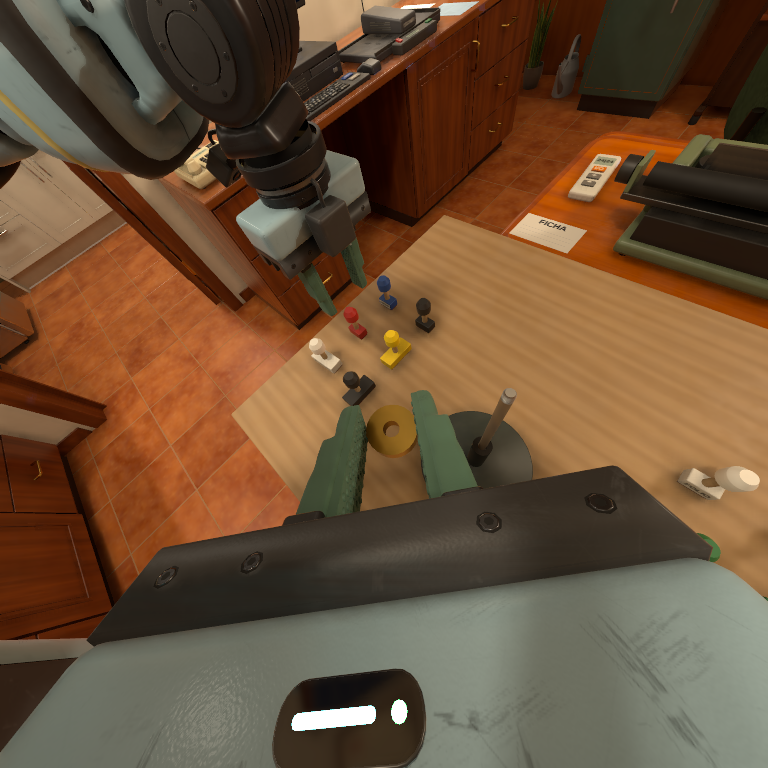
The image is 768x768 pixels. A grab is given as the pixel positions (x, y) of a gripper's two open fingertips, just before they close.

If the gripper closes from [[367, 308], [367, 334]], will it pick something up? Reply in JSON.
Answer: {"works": false, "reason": "slips"}

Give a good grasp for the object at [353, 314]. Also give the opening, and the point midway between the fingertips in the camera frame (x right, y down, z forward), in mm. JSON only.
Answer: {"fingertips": [[337, 326], [371, 321]], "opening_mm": 59, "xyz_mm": [-50, -103, 467]}

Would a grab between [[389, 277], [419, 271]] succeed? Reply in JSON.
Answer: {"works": false, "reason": "misses"}

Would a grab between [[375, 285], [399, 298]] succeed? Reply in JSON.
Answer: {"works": true}

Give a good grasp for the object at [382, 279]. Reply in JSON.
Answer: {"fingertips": [[374, 296], [397, 289]]}

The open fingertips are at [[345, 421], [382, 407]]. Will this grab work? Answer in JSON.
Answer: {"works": false, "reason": "misses"}

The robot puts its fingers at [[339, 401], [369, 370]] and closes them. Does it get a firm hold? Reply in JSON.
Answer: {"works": true}

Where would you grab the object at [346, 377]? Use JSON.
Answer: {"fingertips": [[344, 394], [367, 378]]}

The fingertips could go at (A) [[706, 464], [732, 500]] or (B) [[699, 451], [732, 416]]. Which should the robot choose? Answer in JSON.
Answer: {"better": "A", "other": "misses"}

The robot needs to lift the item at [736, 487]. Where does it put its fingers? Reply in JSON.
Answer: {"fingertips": [[703, 460], [732, 505]]}

